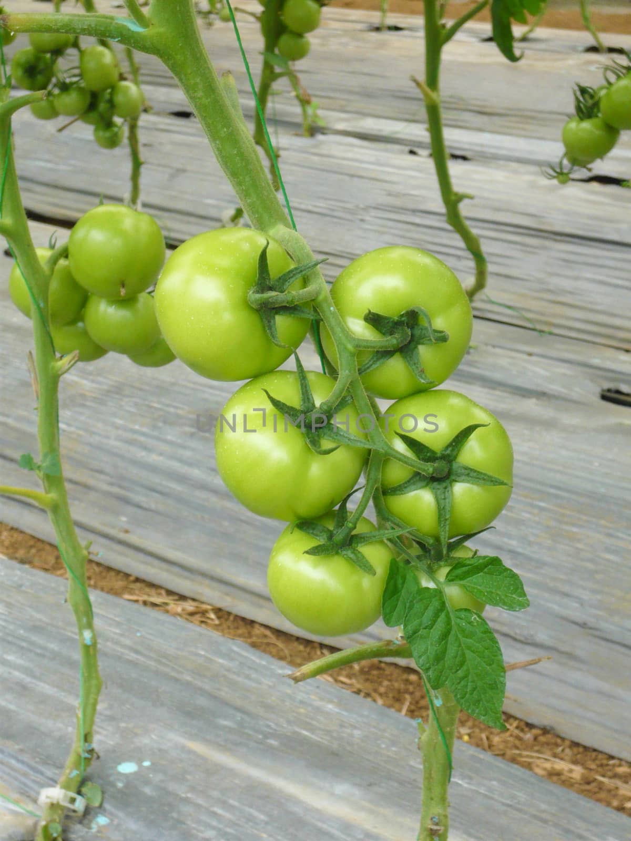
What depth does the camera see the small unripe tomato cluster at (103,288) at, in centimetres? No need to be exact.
approx. 85 centimetres
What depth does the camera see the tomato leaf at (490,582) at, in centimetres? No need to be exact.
approx. 61 centimetres
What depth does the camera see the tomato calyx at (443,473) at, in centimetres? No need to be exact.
approx. 60 centimetres
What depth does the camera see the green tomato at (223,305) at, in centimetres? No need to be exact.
approx. 60 centimetres
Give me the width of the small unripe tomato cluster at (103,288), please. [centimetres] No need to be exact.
approx. 11 centimetres
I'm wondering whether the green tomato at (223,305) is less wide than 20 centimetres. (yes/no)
yes
